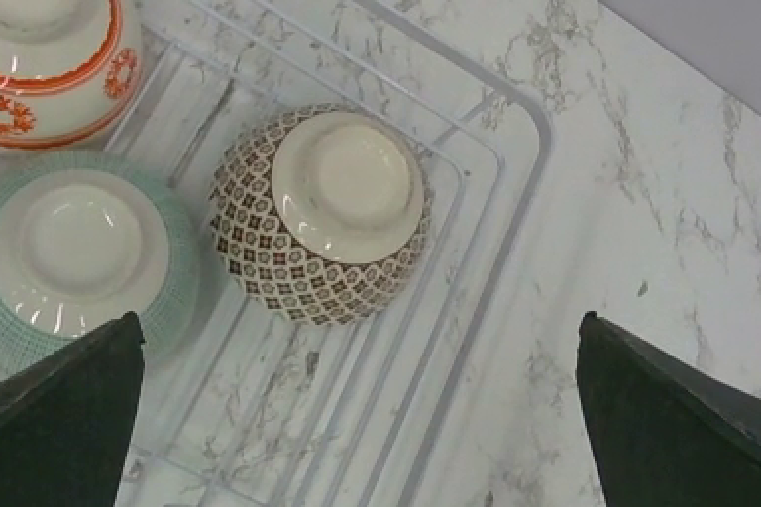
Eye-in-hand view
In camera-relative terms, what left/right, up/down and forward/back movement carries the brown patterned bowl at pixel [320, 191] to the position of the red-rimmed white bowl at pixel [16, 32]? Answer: 12.6 cm left, 6.5 cm up, 2.0 cm back
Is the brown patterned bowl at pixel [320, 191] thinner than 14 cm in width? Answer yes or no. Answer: yes
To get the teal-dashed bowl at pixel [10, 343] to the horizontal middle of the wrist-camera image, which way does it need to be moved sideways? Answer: right
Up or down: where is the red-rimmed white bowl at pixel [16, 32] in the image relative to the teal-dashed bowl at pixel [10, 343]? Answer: up
